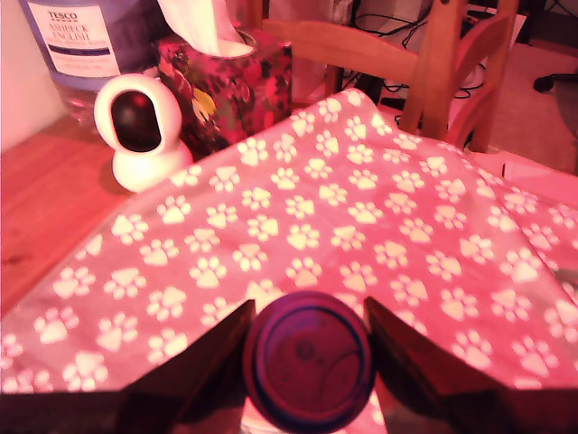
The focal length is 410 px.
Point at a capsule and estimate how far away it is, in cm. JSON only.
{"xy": [308, 359], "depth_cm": 10.6}
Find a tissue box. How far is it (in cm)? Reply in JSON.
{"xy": [225, 78], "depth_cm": 38.5}
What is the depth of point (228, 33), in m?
0.42
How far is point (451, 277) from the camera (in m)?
0.38
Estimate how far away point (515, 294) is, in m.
0.37
